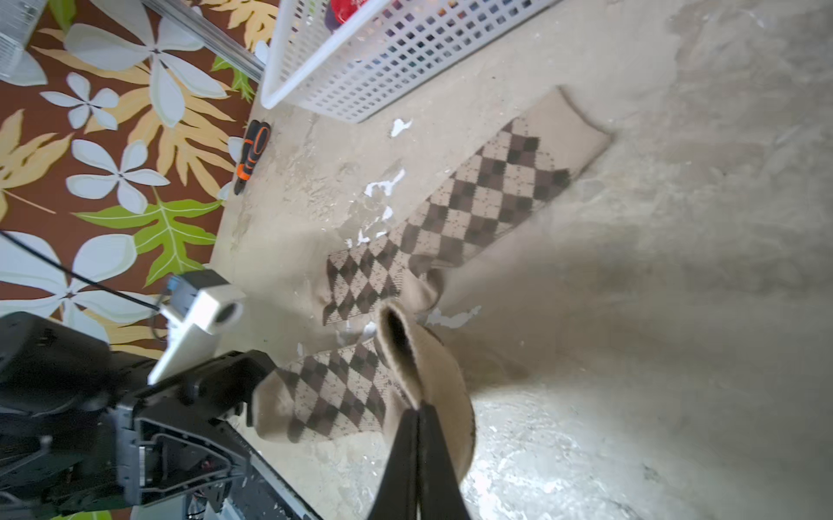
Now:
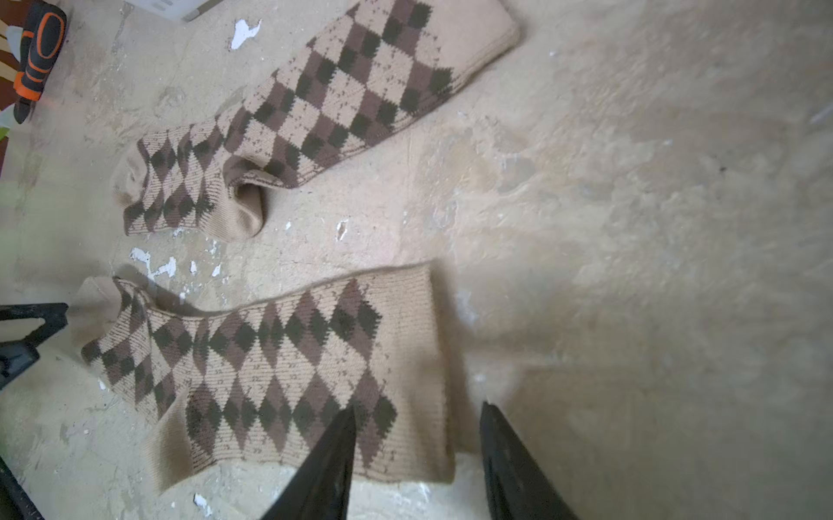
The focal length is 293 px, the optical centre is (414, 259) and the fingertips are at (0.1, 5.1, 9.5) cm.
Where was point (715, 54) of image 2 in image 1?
[713, 112]
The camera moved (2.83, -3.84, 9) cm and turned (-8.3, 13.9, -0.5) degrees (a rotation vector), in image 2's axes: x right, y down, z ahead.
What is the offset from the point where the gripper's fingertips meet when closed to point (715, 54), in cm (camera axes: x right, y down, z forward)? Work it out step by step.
In image 1: (713, 112)
Lens distortion: small
Without the rotation = (713, 112) rotated by (8.3, -13.9, 0.5) degrees = (612, 91)
Disparity in x = 612 - 715 = -103 px
Pixels from centre = 612 - 414 = 198 px
Depth = (focal length * move right - pixels from centre * move ahead) / disparity = (293 * 2.83 - 198 * 9) / (-103) = (829.19 - 1782) / (-103) = -952.81 / (-103) = 9.3 cm
Right of the camera ~ 9.6 cm
Down from the camera ~ -6.1 cm
Offset = (right, down, depth) - fingertips = (9.6, -6.1, 9.3) - (0.1, 5.1, 9.5) = (9.5, -11.2, -0.2) cm
Would closing now pinch that exact spot? no
